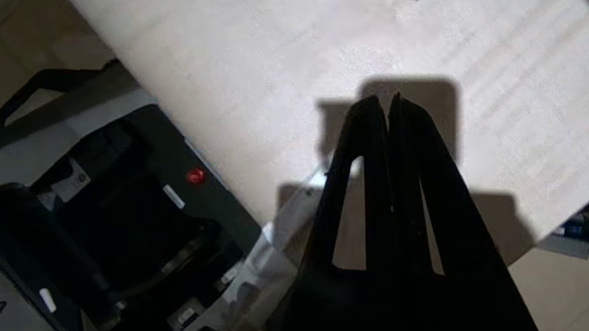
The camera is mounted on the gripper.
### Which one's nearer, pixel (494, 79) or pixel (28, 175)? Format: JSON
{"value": "pixel (494, 79)"}

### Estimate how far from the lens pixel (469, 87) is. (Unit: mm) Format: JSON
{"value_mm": 259}

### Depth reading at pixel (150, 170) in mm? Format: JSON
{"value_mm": 849}

